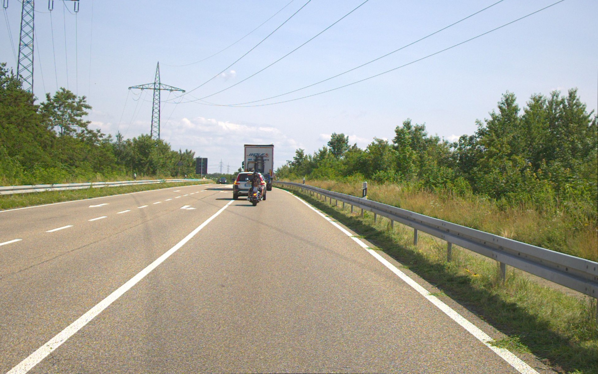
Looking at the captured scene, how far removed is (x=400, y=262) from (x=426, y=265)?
1.27 m

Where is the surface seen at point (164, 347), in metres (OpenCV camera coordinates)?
(-1.13, 1.40, 9.13)

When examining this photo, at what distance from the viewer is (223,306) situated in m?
11.9

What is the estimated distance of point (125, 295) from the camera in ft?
41.9

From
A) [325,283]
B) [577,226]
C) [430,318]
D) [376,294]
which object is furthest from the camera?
[577,226]

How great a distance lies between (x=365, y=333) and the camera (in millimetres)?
10227

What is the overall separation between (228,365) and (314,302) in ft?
14.0

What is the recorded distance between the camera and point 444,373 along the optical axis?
814cm

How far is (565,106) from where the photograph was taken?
73.5m

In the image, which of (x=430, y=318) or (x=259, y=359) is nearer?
(x=259, y=359)

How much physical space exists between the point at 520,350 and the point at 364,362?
160 cm

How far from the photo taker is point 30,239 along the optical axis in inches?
878

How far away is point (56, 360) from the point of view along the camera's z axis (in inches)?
329

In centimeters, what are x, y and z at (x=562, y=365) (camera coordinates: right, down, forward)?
(209, 142, 840)

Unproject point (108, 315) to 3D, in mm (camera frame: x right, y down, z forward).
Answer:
(-1944, 1355, 11002)

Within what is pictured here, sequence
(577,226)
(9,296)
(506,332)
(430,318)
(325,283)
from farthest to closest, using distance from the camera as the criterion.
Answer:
(577,226) → (325,283) → (9,296) → (430,318) → (506,332)

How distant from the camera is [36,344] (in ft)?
29.8

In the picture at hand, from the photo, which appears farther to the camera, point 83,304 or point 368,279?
point 368,279

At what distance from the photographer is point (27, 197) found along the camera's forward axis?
41.1 m

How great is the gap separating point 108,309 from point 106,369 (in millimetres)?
3451

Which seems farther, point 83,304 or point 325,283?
point 325,283

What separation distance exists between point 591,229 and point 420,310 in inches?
506

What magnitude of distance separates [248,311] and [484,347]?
9.93 ft
